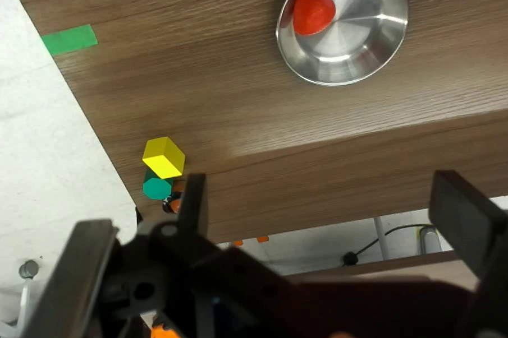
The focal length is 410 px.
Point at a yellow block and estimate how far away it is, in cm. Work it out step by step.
Pixel: (163, 157)
Opposite edges: (147, 141), (180, 174)
Size in pixels = sqrt((180 - 147)^2 + (174 - 141)^2) = 47 px
Real size: about 6.2 cm
Depth = focal length * real size / size in pixels = 410 * 6.2 / 47 = 54.1 cm
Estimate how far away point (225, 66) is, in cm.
47.8
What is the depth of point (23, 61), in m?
1.154
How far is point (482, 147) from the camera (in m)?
0.546
